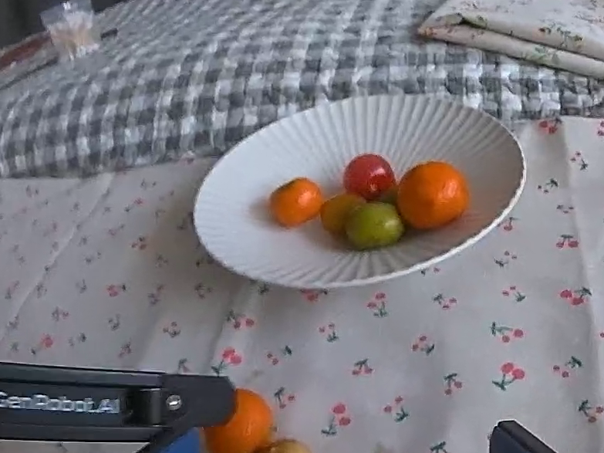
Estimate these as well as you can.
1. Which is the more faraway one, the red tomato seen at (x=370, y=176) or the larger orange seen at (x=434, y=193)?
the red tomato
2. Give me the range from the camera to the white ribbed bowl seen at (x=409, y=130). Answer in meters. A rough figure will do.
0.42m
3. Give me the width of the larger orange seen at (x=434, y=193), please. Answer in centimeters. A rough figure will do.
4cm
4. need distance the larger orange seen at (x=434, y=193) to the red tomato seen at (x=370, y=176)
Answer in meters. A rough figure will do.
0.07m
